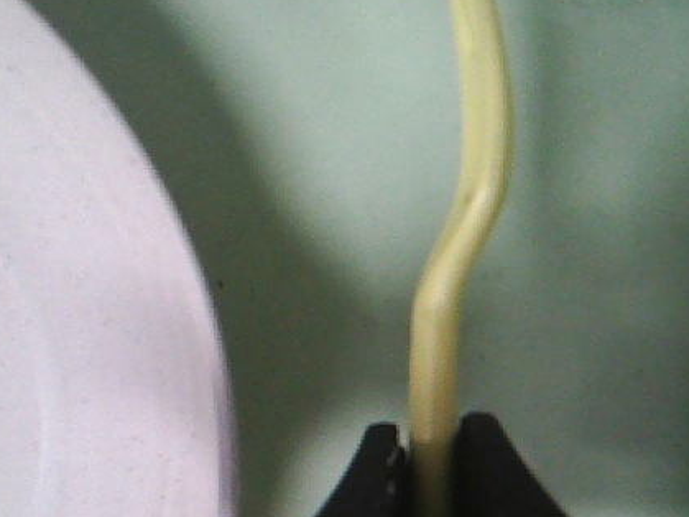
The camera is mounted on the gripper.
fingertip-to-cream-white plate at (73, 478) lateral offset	6.9 cm to the left
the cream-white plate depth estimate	15.3 cm
